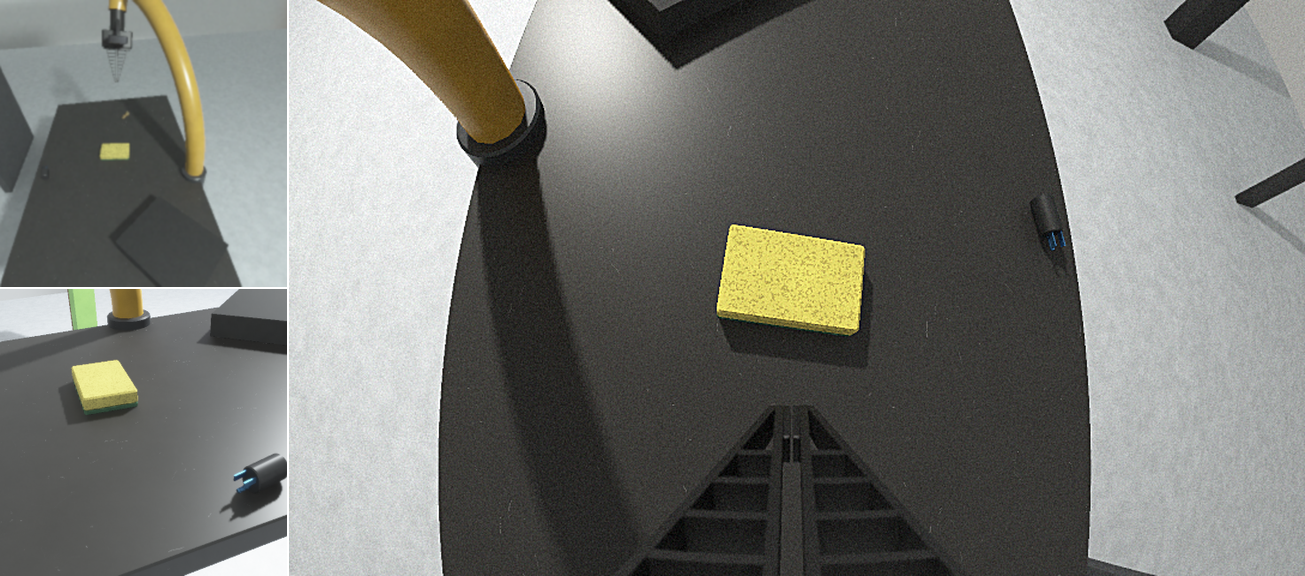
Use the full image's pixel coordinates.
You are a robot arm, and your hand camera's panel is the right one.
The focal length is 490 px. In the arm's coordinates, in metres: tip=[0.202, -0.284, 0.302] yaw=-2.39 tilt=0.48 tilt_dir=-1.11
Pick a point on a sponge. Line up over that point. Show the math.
Sponge: pixel (791, 281)
Spot straight below the gripper: (742, 415)
Offset right in the picture ~ 0.034 m
Offset up in the picture ~ 0.104 m
Picture right, in the arm's axes = (cos(yaw), sin(yaw)) = (cos(-2.39), sin(-2.39)) = (-0.731, -0.683)
Picture up, in the arm's axes = (-sin(yaw), cos(yaw)) = (0.683, -0.731)
Move = offset right * picture right + offset up * picture up = 0.034 * (-0.731, -0.683) + 0.104 * (0.683, -0.731) = (0.046, -0.099) m
Target = tip + move = (0.202, -0.284) + (0.046, -0.099) = (0.248, -0.383) m
Distance to move = sqrt(0.046**2 + (-0.099)**2) = 0.109 m
Lined up before the move (within 0.02 m)? 0.109 >= 0.02, so no
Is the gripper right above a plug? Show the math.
Plug: pixel (1048, 219)
Spot straight below the gripper: (742, 415)
Offset right in the picture ~ 0.289 m
Offset up in the picture ~ 0.180 m
Picture right, in the arm's axes = (cos(yaw), sin(yaw)) = (cos(-2.39), sin(-2.39)) = (-0.731, -0.683)
Picture up, in the arm's axes = (-sin(yaw), cos(yaw)) = (0.683, -0.731)
Move = offset right * picture right + offset up * picture up = 0.289 * (-0.731, -0.683) + 0.180 * (0.683, -0.731) = (-0.088, -0.329) m
Target = tip + move = (0.202, -0.284) + (-0.088, -0.329) = (0.114, -0.613) m
Distance to move = sqrt((-0.088)**2 + (-0.329)**2) = 0.341 m
Lined up (within 0.02 m)? 0.341 >= 0.02, so no
